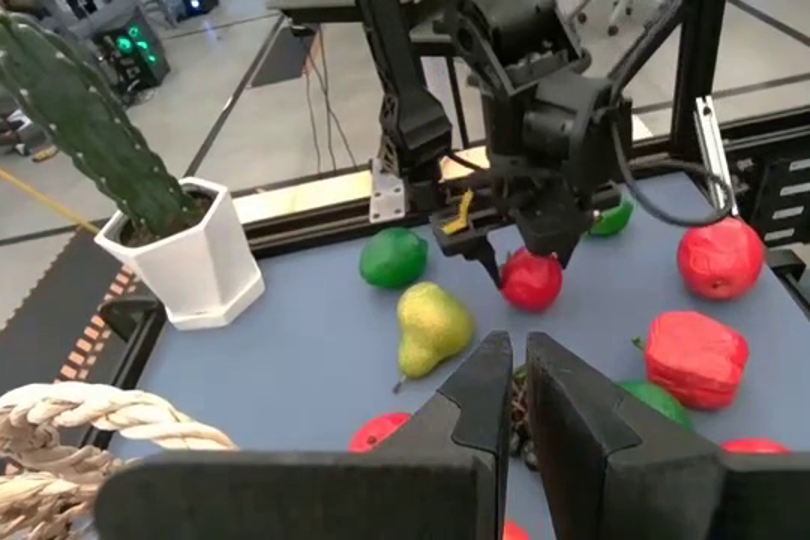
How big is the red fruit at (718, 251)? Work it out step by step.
True size: about 7.5 cm
Edges: (711, 225), (732, 297)
Size in the image = sqrt((732 - 711)^2 + (297 - 225)^2) = 75 px
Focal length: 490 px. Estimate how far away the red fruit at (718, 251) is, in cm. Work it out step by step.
Depth = focal length * true size / size in the image = 490 * 7.5 / 75 = 49.0 cm
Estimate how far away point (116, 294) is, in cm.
209.6
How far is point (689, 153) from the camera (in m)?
0.654
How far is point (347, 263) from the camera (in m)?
0.653
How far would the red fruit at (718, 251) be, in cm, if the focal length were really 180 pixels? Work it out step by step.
Depth = focal length * true size / size in the image = 180 * 7.5 / 75 = 18.0 cm
